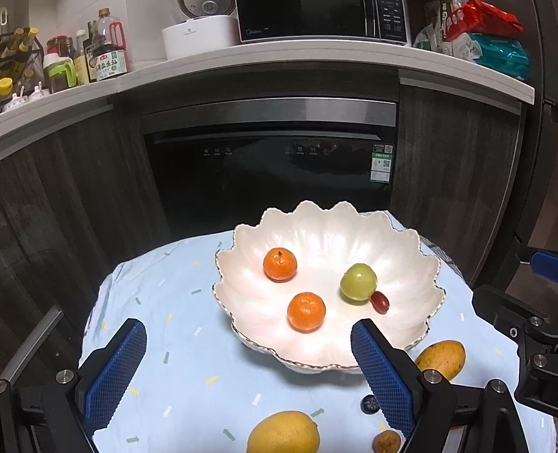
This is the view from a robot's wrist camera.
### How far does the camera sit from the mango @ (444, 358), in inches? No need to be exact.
approx. 9in

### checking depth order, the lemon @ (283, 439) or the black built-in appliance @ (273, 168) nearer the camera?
the lemon

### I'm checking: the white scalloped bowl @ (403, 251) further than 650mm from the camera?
no

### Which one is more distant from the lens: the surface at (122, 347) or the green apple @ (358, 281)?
the green apple @ (358, 281)

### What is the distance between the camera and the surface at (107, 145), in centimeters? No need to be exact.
approx. 52cm

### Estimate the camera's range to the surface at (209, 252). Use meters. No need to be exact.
approx. 0.45m

